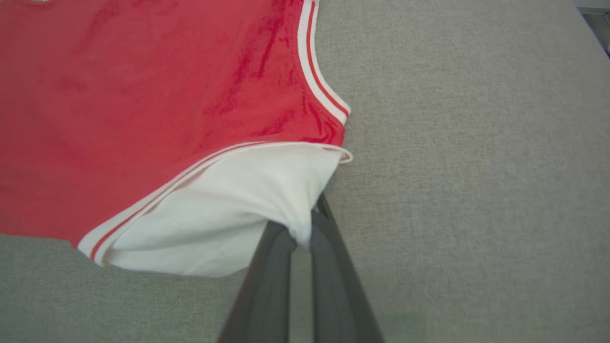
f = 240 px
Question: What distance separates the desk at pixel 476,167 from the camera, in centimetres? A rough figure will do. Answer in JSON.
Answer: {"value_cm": 17}

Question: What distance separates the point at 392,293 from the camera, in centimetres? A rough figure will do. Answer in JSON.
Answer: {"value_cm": 16}

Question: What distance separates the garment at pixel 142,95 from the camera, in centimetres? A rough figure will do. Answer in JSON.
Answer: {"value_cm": 21}

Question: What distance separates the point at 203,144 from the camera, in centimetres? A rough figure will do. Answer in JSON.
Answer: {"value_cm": 18}

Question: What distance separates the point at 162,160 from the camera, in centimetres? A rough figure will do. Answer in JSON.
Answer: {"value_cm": 18}

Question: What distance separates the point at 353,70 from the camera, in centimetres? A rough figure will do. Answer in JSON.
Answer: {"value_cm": 20}

